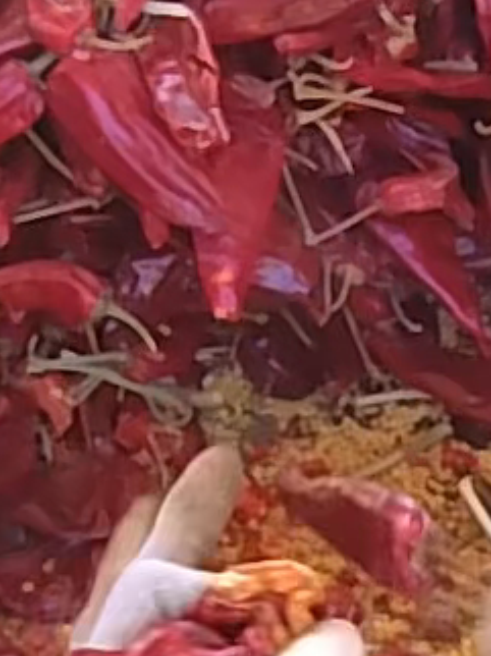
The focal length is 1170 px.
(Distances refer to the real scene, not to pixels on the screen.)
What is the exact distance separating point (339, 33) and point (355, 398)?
0.565ft

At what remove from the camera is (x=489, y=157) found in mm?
513

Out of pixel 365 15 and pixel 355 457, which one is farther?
pixel 355 457

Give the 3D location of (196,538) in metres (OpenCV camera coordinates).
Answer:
(-0.014, 0.062, 0.353)

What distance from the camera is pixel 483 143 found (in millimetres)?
511

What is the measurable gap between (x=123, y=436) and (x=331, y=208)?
13.4 cm

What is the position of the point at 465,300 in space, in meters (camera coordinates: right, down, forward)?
(0.097, -0.012, 0.514)

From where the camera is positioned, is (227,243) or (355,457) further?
(355,457)

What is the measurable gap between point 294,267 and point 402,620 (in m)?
0.143

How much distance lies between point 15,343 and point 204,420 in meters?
0.090

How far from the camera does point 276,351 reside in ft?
1.752

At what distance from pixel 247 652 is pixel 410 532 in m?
0.073

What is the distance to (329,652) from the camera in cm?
30.7

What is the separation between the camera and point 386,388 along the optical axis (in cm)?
53.4

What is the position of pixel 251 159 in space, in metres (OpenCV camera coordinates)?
(0.002, -0.065, 0.448)

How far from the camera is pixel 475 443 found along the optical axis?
511 millimetres

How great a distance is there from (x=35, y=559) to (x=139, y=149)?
0.558 feet

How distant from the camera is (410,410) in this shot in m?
0.528

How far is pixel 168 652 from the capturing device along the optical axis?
0.293 meters

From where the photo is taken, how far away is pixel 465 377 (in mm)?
517
